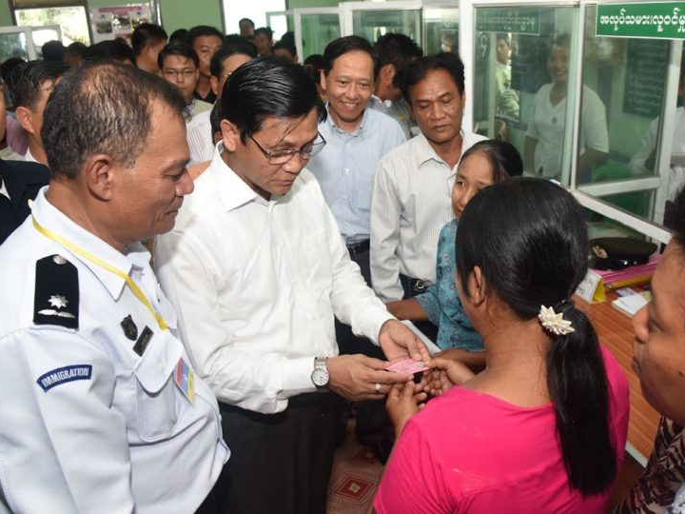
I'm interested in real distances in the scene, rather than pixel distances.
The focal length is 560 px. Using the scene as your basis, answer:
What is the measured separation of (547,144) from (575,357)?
2378 mm

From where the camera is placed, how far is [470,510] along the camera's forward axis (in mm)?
928

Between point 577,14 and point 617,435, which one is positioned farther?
point 577,14

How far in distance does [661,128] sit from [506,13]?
1.07 m

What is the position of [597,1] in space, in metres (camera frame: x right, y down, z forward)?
(1.05, -1.05, 2.28)

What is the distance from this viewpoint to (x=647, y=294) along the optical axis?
2274 mm

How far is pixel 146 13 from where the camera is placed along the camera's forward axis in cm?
1033

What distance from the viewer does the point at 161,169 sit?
3.52 feet

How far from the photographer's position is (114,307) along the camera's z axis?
105cm

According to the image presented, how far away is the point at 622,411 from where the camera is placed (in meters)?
1.10

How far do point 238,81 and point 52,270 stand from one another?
2.47 feet

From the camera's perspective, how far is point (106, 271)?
41.7 inches

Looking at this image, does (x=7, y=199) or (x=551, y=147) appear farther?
(x=551, y=147)

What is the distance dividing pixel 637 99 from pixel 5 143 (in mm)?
3112

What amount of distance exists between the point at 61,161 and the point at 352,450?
2.15 metres

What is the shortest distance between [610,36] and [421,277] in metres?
1.28

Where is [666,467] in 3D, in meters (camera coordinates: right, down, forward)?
(0.63, 0.41, 1.06)

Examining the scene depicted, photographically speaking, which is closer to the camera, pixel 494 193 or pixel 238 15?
pixel 494 193

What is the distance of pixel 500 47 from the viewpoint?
3.24 meters

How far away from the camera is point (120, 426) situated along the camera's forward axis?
994 millimetres

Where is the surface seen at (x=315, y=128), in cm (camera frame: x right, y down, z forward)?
(-7, -35, 156)

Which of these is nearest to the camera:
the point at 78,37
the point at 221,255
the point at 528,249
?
the point at 528,249

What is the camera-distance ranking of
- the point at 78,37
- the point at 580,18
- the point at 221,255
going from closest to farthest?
the point at 221,255 < the point at 580,18 < the point at 78,37
